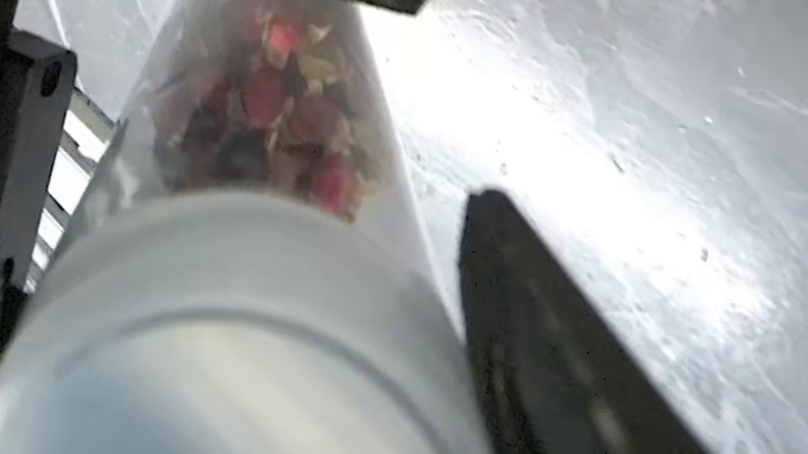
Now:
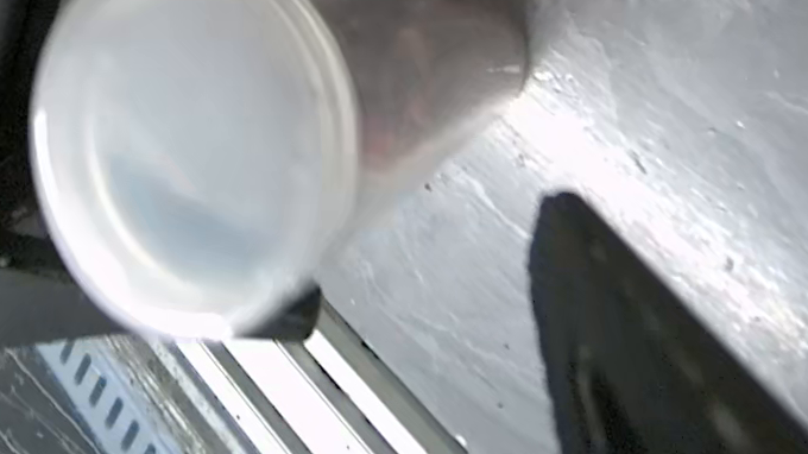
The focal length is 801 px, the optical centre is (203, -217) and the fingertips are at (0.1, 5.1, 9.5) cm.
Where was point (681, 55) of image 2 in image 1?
[652, 57]
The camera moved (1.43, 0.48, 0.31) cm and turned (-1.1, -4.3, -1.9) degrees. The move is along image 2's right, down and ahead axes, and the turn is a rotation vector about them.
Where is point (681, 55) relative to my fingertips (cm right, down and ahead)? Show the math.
Same point in image 1: (652, 57)
Lens distortion: small
With the camera's turn undone = (652, 57) rotated by (1.1, 4.3, 1.9) degrees = (722, 68)
Disparity in x = 722 - 681 = 41 px
Pixels from centre = 722 - 203 = 519 px
Depth = (focal length · move right - pixels from centre · move ahead) / disparity = (801 · 1.43 - 519 · 0.31) / 41 = (1145.43 - 160.89) / 41 = 984.54 / 41 = 24.0 cm
Right of the camera ≈ 14.2 cm
Down from the camera ≈ 7.7 cm
From the fingertips = (right, down, depth) - fingertips = (14.2, 7.7, 24.0) - (0.1, 5.1, 9.5) = (14.1, 2.6, 14.5) cm
Would the fingertips close on that exact spot? no
